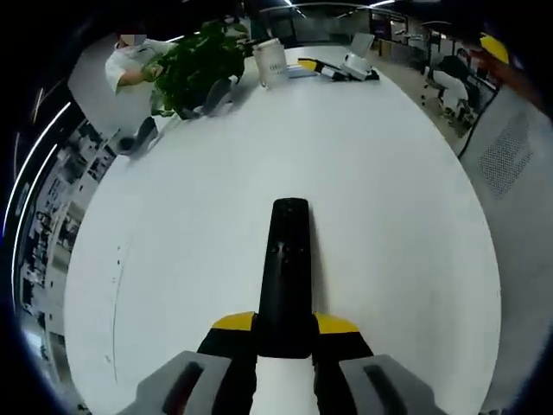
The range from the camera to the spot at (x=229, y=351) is 6.4 cm.
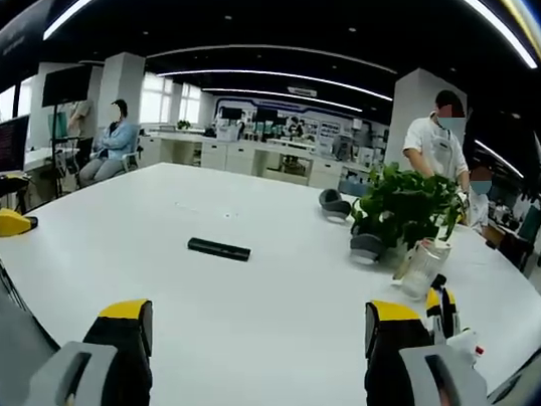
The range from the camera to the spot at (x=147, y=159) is 266.8 cm.
